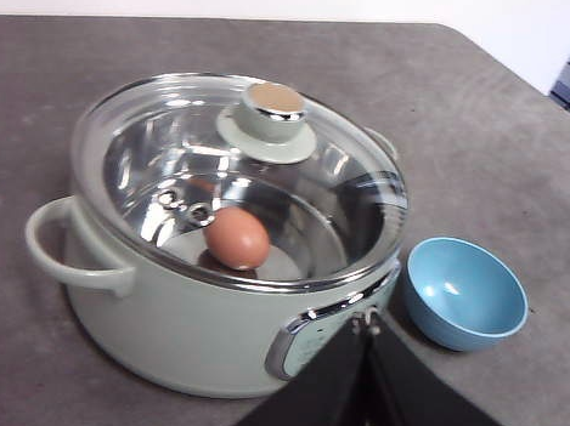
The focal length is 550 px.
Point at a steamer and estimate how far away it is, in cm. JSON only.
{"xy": [212, 327], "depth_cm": 33.3}
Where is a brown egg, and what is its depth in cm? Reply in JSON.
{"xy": [237, 237], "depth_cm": 42.0}
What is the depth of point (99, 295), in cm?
35.3
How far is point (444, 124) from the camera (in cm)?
85.9
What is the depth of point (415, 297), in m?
0.479
